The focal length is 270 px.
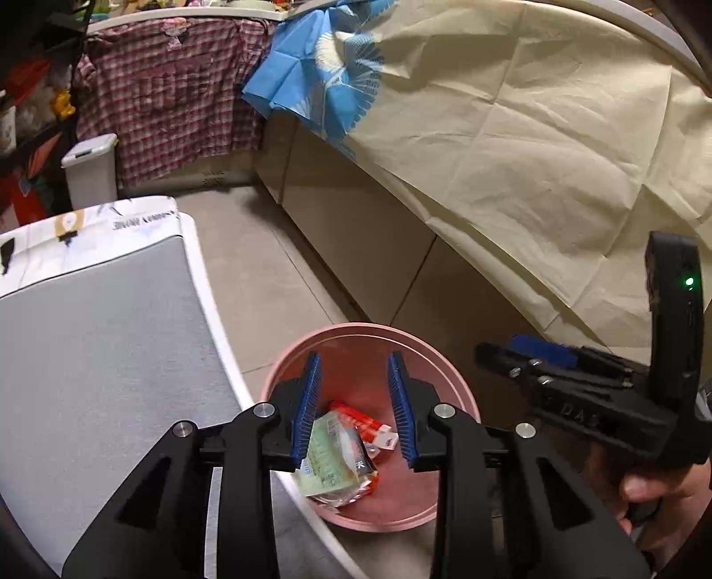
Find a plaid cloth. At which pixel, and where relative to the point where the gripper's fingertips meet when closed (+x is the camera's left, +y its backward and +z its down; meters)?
[178, 89], offset (0.647, -0.502, -0.765)

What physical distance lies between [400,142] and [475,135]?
0.12 metres

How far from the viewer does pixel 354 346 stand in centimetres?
35.9

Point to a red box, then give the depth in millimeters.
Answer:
[356, 417], 418 millimeters

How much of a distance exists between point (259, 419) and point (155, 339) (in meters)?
0.20

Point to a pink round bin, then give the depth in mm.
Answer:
[356,328], 345 mm

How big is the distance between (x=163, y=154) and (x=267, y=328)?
0.82 m

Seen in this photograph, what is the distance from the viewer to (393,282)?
0.52m

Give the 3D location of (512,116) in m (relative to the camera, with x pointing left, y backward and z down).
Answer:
(-0.179, -0.229, -0.200)

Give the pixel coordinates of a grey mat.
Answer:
[111,334]

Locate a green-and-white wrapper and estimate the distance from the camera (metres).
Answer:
[329,454], 0.356 metres

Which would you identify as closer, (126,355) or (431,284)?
(126,355)

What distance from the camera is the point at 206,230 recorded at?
84.7 centimetres

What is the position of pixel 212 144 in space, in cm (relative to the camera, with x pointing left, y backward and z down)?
(57.1, -86.9, -58.2)

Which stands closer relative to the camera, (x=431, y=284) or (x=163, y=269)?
(x=163, y=269)

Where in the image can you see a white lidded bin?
[91,174]

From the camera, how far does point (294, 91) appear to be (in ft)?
1.85

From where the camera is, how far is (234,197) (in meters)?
1.05

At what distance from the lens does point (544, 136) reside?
0.21 m

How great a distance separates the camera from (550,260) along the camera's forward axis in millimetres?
226

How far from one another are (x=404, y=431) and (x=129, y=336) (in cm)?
26.2

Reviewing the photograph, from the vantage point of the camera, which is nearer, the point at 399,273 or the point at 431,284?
the point at 431,284

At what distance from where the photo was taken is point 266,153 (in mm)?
925
